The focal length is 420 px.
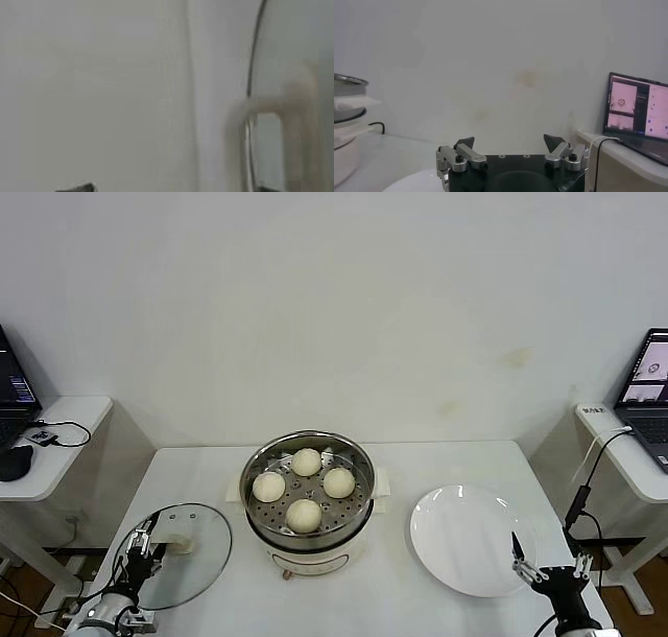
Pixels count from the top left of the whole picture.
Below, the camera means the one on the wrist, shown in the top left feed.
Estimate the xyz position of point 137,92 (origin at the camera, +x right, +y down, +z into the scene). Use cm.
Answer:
(-4.0, -0.5, 57.5)

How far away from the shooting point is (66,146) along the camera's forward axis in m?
0.565

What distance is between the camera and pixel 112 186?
22.67 inches

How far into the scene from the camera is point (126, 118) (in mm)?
574

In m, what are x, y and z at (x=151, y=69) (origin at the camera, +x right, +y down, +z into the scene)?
(-0.021, -0.037, 0.576)

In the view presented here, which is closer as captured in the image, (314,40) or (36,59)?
(314,40)

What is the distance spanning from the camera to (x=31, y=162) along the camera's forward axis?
0.560m

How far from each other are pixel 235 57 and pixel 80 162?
0.275 meters

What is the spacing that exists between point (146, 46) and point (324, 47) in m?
0.343

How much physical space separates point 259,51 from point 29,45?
33.3 centimetres

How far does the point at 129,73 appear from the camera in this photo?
1.878 ft

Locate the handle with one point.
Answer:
(290, 150)

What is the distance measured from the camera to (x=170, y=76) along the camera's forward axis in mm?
580

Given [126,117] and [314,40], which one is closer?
[314,40]

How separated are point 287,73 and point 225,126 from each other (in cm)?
16.8

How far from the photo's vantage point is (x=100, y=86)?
56.8cm

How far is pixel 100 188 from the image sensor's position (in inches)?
22.58

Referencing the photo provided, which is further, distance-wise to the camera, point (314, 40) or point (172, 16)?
point (172, 16)
